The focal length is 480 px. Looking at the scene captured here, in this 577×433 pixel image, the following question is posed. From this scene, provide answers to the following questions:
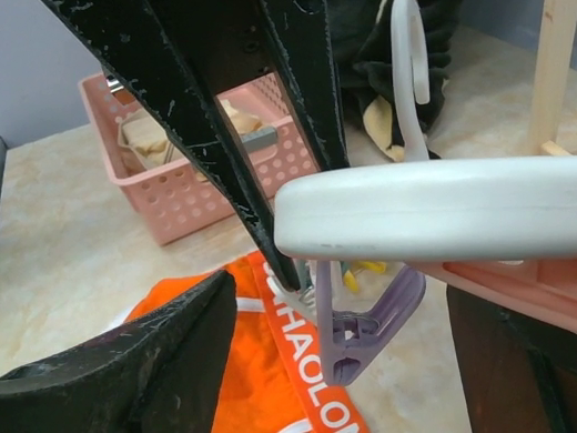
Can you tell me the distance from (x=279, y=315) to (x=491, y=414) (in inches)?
10.13

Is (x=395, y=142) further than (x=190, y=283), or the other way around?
(x=395, y=142)

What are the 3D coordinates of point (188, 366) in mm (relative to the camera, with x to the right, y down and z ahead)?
(-21, 32, 106)

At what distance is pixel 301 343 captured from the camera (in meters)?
0.342

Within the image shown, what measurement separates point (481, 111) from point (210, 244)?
34.6cm

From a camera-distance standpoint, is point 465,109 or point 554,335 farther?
point 465,109

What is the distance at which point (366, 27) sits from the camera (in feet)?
1.578

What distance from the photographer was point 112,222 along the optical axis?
1.732ft

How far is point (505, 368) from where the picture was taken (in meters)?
0.089

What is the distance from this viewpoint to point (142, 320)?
4.29 inches

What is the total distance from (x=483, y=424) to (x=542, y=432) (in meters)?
0.035

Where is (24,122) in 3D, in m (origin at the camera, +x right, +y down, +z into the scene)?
(-0.378, -0.137, 0.752)

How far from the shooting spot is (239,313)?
1.129ft

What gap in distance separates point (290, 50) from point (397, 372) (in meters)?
0.255

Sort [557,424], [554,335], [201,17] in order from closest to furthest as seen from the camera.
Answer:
[557,424] < [554,335] < [201,17]

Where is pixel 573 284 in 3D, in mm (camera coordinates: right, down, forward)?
(55, 13, 86)

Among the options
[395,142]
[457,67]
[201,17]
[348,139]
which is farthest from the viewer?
[457,67]

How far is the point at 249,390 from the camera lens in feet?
1.062

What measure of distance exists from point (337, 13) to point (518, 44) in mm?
339

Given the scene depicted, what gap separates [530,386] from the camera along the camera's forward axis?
76mm

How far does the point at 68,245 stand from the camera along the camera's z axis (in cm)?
51.3

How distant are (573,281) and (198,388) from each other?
0.084m
